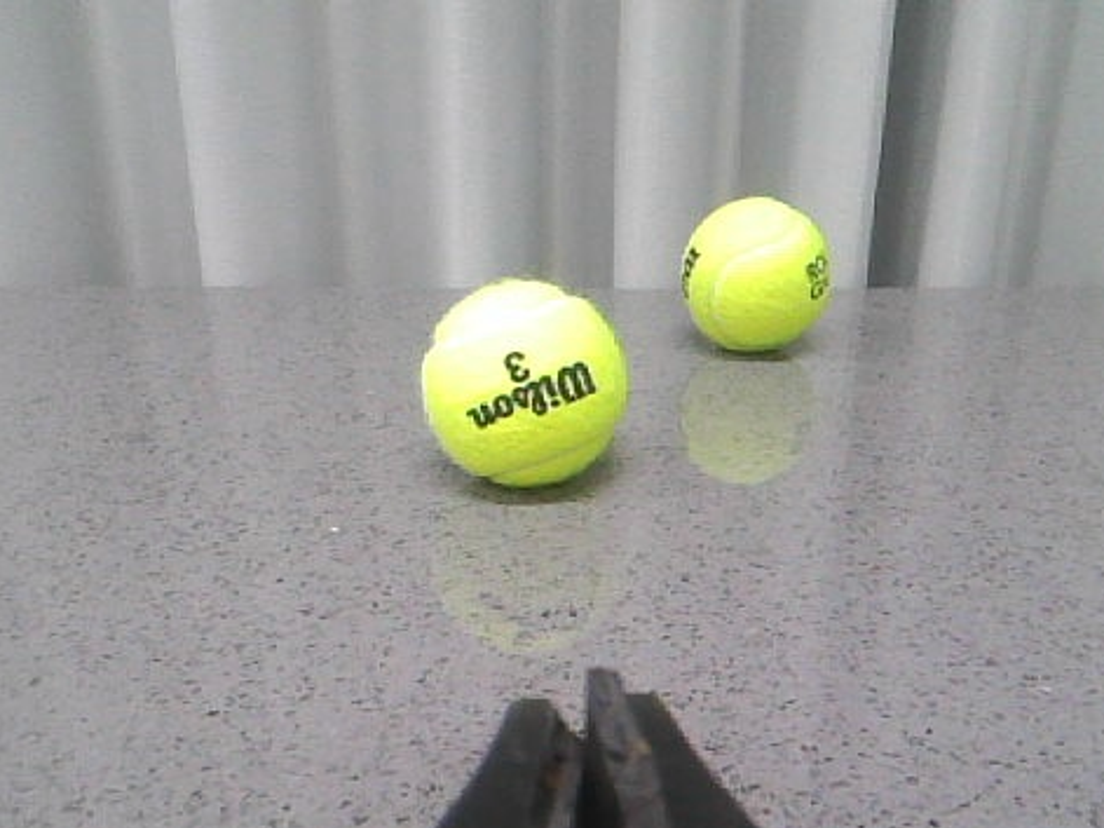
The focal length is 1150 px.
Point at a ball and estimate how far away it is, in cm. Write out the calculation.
Location: (521, 369)
Opposite edges: (525, 280), (525, 486)
Size in pixels = 486 - 280 = 206 px
Actual size ≈ 6.5 cm
Distance = focal length * actual size / size in pixels = 1150 * 6.5 / 206 = 36.3 cm
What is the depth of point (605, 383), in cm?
36.3
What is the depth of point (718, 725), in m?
0.261
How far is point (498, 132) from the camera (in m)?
0.604
